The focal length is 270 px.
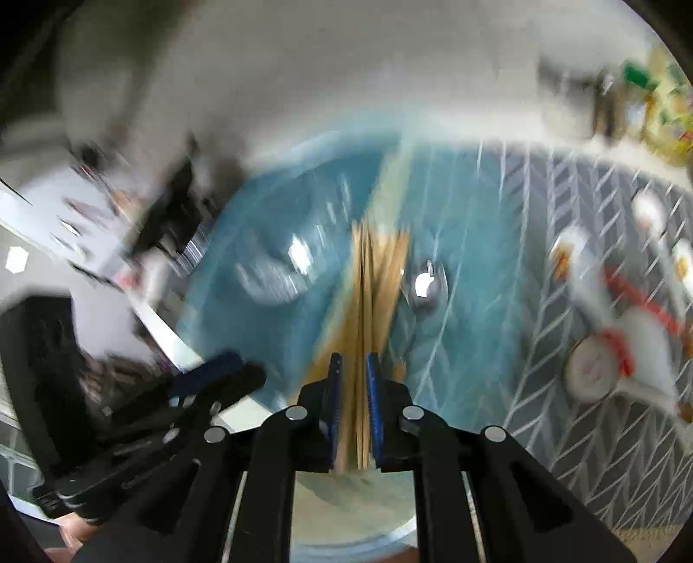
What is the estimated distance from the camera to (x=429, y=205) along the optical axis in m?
0.270

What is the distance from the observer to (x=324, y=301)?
29.6cm

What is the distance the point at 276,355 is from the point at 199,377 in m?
0.152

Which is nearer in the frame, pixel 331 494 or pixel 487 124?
pixel 331 494

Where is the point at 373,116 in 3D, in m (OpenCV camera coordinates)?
(0.034, -0.311, 0.388)

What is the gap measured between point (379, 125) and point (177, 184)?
0.441 metres

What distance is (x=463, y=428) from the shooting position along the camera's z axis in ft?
0.615

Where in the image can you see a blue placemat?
[269,303]

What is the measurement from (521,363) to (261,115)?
623mm

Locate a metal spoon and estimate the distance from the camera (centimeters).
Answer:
[427, 284], 24.6 centimeters

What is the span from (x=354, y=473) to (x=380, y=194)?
0.308 m

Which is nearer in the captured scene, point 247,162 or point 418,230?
point 418,230

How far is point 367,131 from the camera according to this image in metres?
0.381

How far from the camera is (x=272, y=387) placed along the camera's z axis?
0.954 feet

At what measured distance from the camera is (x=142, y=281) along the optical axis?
34.72 inches

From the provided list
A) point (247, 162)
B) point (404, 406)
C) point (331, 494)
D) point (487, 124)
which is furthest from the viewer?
point (247, 162)

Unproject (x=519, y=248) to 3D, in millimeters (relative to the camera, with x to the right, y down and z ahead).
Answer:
(153, -43, 209)

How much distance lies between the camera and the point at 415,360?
23.0 cm

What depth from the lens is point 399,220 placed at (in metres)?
0.283
